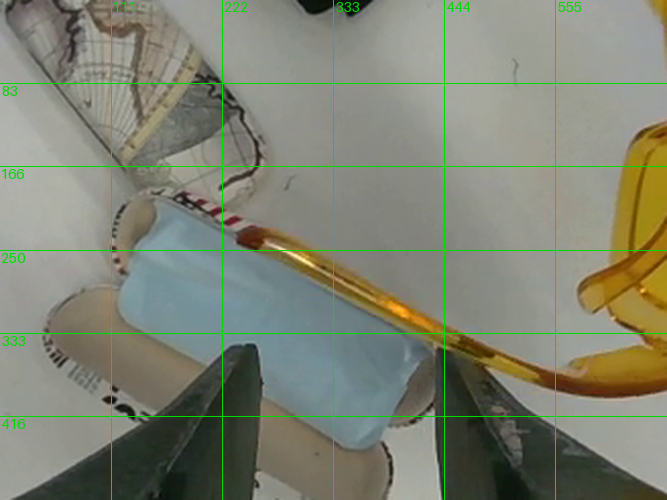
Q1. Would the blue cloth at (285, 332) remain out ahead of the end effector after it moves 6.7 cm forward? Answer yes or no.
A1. yes

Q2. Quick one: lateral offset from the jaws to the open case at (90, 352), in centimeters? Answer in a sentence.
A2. Relative to the jaws, the side-to-side position of the open case at (90, 352) is 10.5 cm to the left.

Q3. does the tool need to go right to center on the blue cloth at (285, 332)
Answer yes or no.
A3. no

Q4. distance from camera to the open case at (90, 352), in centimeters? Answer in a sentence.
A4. In camera coordinates, the open case at (90, 352) has a depth of 32.1 cm.

